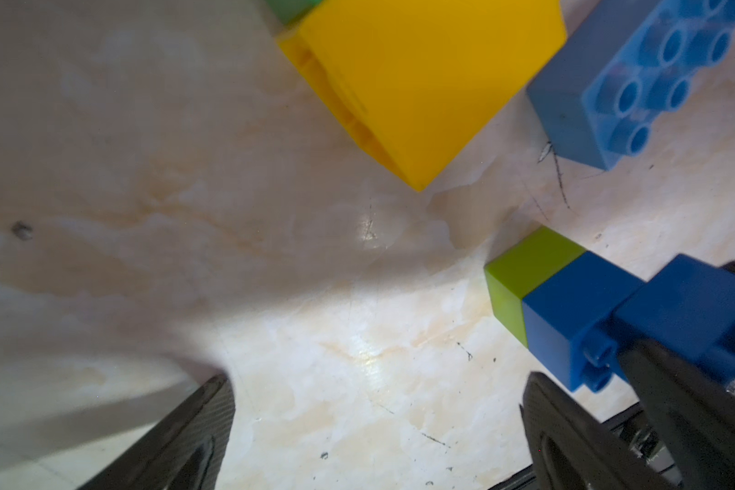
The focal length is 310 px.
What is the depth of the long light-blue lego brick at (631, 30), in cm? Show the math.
True span ≈ 3.4 cm
Endpoints: (599, 2), (690, 81)
Apparent span = √((690 − 599)² + (81 − 2)²) = 121 px
Distance = focal length × true span / apparent span = 310 × 3.4 / 121 = 8.7 cm
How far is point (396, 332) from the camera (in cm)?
11.8
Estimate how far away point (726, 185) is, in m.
0.180
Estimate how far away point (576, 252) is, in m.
0.112
